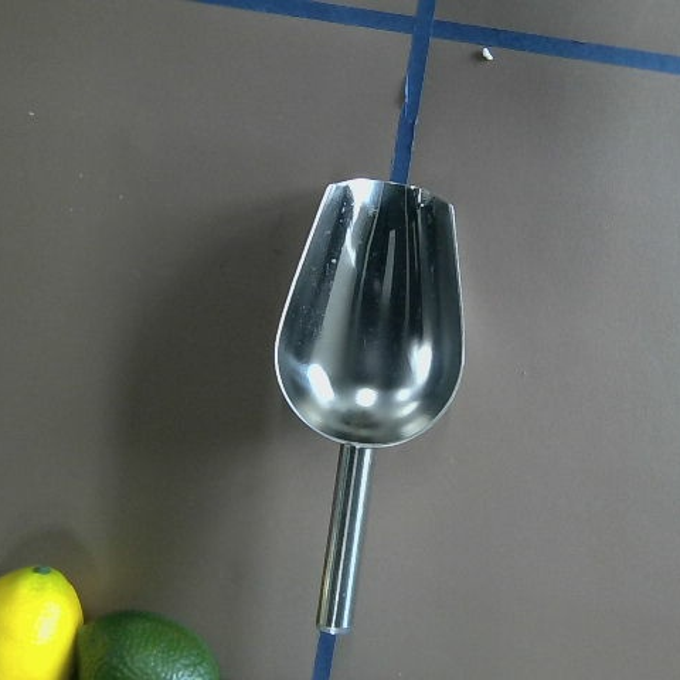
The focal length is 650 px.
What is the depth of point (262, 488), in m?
0.386
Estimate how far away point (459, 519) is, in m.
0.386
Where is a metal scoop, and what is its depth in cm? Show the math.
Pixel: (370, 332)
Edges: (291, 406), (446, 406)
Size in the image = 446 - 291 = 155 px
Actual size ~ 8.1 cm
Depth = focal length * actual size / size in the image = 650 * 8.1 / 155 = 34.0 cm
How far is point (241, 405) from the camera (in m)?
0.384
